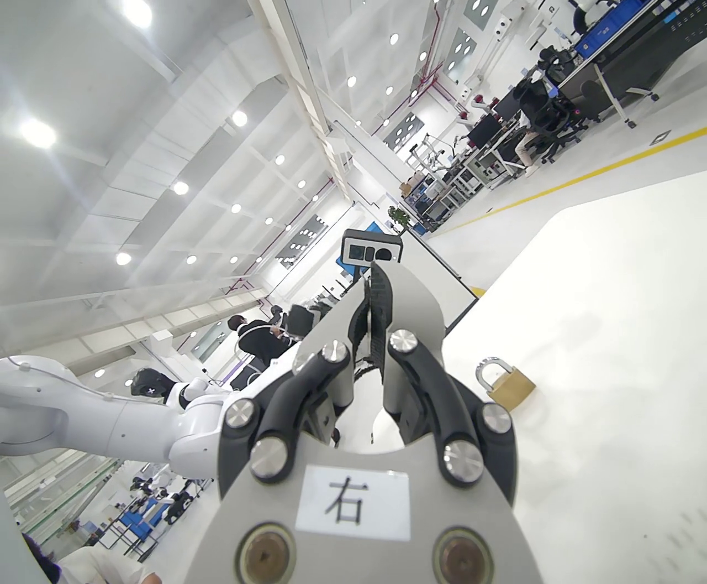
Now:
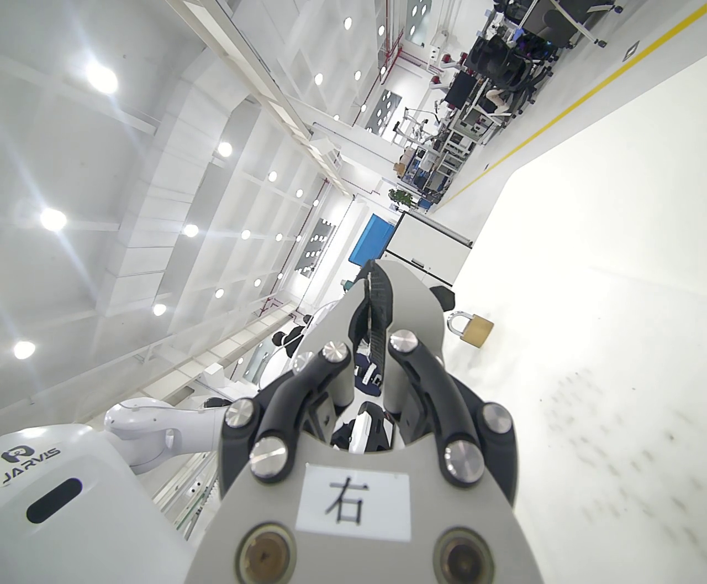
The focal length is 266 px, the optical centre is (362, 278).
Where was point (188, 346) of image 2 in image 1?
[142, 307]
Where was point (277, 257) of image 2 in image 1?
[261, 240]
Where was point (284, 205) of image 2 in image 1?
[283, 191]
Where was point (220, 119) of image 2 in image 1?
[243, 88]
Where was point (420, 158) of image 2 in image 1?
[427, 185]
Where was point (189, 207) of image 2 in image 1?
[185, 164]
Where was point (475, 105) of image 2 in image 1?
[494, 149]
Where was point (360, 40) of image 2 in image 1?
[401, 58]
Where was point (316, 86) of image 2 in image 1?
[347, 87]
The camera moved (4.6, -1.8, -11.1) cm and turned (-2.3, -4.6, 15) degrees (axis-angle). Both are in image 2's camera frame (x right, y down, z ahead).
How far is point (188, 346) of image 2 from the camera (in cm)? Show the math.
Match in image 1: (142, 307)
Lens distortion: too large to triangulate
Estimated depth: about 514.8 cm
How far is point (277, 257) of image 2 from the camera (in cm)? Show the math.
Match in image 1: (261, 240)
Lens distortion: small
Corrected for the turn = (261, 240) rotated by (2.3, 4.6, -15) degrees = (277, 255)
Disparity in y = 255 - 257 = -2 px, too small to triangulate
Estimated depth: about 667.4 cm
